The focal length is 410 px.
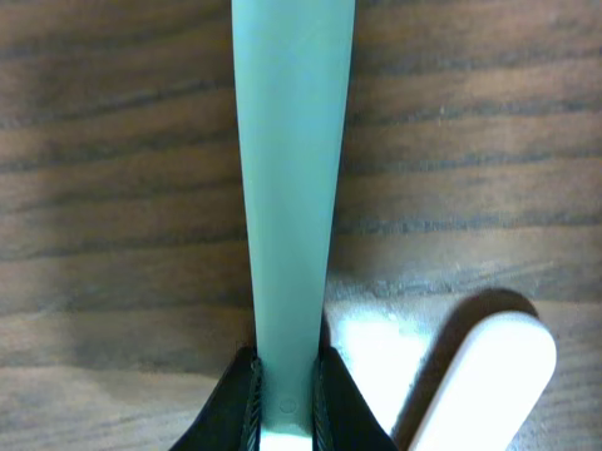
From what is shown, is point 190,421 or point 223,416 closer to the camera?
point 223,416

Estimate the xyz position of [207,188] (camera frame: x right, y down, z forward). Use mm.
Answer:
(-20, -8, 86)

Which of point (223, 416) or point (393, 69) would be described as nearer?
point (223, 416)

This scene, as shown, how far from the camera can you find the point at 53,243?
8.7 cm

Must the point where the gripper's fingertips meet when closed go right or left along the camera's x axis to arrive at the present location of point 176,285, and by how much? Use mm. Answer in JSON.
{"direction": "left", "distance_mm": 23}

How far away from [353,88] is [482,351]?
2.52 inches

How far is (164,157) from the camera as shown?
8.4 centimetres

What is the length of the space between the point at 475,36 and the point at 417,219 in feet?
0.12

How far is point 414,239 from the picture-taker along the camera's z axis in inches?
3.60

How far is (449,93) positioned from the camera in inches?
3.31

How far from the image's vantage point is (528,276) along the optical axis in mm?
95

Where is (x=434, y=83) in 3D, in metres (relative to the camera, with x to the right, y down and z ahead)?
(0.027, -0.029, 0.083)

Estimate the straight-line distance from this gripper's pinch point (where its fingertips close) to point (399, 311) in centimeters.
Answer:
3.2

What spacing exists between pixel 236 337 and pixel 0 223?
0.06 m

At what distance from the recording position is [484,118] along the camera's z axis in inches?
3.37

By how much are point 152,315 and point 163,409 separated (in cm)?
2.6

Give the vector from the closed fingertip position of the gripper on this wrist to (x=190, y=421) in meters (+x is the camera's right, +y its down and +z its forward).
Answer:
(-0.022, 0.015, 0.005)

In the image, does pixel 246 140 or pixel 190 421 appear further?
pixel 190 421

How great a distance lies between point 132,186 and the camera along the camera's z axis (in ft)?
0.28

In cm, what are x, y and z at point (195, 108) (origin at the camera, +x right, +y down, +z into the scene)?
(-2.2, -2.4, 8.2)

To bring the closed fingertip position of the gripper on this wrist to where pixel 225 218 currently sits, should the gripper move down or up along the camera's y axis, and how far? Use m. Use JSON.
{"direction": "up", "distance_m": 0.035}

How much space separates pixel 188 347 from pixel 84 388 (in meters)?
0.03

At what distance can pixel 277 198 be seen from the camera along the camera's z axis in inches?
3.09

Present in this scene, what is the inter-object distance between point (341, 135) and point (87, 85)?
0.171ft

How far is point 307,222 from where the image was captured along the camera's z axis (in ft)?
0.26
